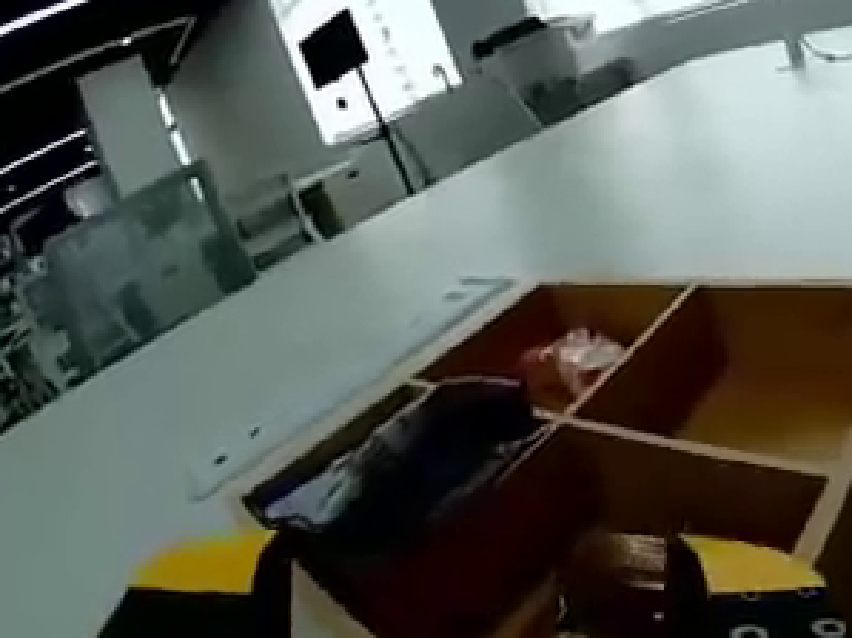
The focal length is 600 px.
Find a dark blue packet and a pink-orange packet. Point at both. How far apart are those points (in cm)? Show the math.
Dark blue packet: pixel (406, 459), depth ≈ 16.9 cm
Pink-orange packet: pixel (574, 365), depth ≈ 25.8 cm
Difference in the image plane ≈ 6.6 cm
Depth difference = 25.8 - 16.9 = 8.9 cm
Total distance = sqrt(difference in the image plane^2 + depth difference^2) = sqrt(6.6^2 + 8.9^2) = 11.1 cm
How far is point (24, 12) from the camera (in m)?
2.71
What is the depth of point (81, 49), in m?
3.93
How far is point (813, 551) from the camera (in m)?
0.10
